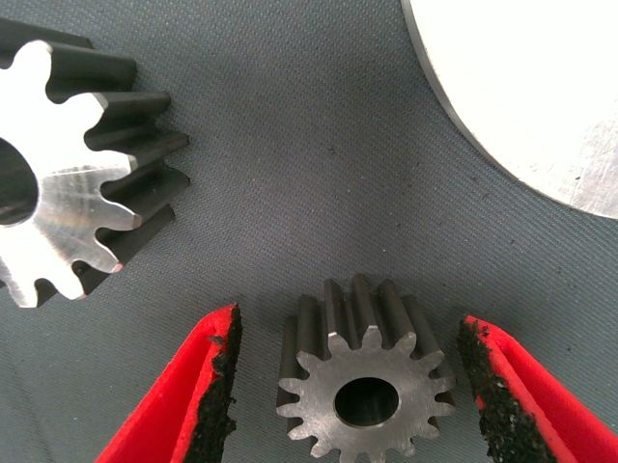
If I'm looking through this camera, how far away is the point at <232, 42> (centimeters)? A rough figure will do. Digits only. 8
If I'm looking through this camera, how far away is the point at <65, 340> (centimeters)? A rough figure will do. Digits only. 11
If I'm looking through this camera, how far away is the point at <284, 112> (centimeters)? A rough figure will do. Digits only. 9
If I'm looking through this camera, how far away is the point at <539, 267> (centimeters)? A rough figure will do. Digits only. 10
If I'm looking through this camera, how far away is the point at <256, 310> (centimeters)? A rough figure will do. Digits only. 11
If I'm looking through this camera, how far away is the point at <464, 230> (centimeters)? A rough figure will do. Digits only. 10
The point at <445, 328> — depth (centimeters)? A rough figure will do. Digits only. 11
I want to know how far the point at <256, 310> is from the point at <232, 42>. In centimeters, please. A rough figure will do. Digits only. 7
